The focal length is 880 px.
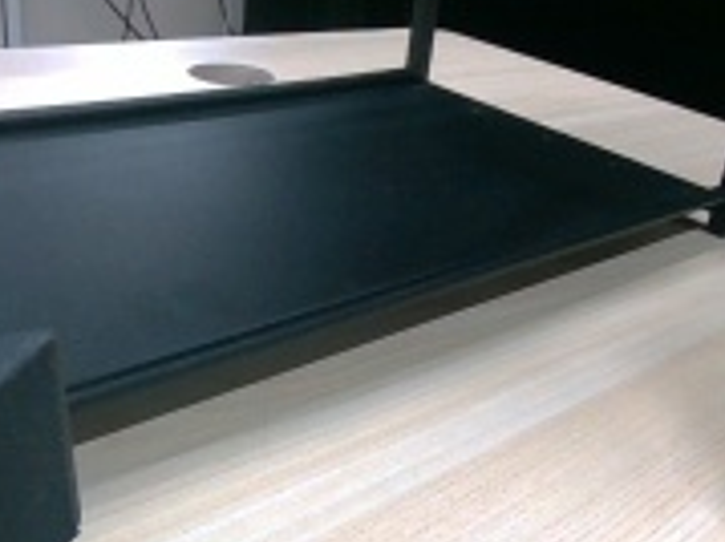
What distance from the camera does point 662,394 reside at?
261 millimetres

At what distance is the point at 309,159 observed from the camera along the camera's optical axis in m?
0.388

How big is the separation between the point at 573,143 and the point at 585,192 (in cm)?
7.0

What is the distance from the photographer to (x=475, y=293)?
1.010ft

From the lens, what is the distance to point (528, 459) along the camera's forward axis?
0.227 m

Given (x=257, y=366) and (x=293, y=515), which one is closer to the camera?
(x=293, y=515)

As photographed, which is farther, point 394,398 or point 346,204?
point 346,204

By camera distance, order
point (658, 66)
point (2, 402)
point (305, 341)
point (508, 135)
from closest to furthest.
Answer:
point (2, 402) → point (305, 341) → point (508, 135) → point (658, 66)

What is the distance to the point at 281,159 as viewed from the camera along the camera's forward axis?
38.6 cm

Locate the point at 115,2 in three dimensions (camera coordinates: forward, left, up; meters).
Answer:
(1.744, 0.476, 0.522)

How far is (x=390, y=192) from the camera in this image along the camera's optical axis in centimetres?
36.3

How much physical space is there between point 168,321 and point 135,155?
0.456 ft

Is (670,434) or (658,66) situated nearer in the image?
(670,434)

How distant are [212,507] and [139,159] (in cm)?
20.9

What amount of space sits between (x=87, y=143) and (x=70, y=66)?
0.164 metres

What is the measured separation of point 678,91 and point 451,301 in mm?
796

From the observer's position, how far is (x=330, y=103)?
47.1cm

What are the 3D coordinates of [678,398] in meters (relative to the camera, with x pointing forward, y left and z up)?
(0.259, -0.096, -0.039)

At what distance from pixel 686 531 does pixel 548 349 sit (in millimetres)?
83

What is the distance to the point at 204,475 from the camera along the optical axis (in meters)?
0.210

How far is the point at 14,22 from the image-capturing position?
1.630 meters

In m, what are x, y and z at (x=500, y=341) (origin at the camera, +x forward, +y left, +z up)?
(0.281, -0.045, -0.023)

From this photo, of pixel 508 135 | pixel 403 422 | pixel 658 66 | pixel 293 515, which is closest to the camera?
pixel 293 515
